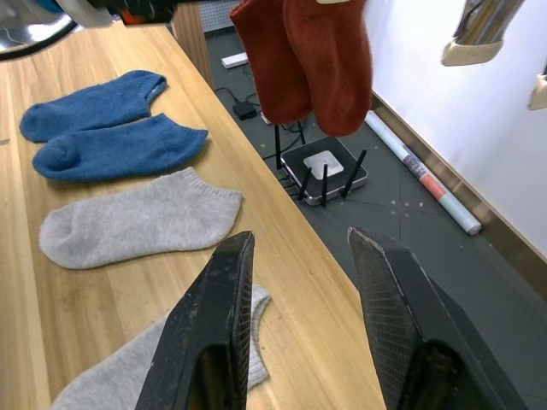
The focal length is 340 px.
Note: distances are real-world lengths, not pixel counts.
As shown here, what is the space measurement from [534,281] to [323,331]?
3.121 feet

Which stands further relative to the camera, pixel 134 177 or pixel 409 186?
pixel 409 186

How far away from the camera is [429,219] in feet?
3.335

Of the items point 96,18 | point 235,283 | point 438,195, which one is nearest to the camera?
point 235,283

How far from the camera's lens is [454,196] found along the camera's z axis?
1020mm

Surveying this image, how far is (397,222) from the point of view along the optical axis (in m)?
1.012

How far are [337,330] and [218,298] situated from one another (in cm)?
19.6

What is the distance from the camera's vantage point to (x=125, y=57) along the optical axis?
47.8cm

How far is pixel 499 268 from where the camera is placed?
0.934m

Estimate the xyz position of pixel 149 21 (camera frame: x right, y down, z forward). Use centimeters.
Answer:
(-7.2, -10.5, 18.9)

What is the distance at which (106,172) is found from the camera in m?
0.326

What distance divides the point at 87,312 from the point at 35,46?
0.639ft

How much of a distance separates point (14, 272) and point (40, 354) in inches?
3.18

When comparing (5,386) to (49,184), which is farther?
(49,184)

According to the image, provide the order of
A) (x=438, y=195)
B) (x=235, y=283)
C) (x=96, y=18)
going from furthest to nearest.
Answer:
(x=438, y=195), (x=96, y=18), (x=235, y=283)

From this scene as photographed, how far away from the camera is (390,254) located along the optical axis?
2.96 inches

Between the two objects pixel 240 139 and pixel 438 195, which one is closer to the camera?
pixel 240 139

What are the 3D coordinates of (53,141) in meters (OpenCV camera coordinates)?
(-0.226, -0.064, 0.335)

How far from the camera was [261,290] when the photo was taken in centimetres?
25.6

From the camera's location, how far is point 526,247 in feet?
2.915

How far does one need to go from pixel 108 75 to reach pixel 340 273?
407 mm

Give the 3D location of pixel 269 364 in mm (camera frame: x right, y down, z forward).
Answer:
(-3, 110, 227)

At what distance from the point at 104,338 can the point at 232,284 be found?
22.0cm
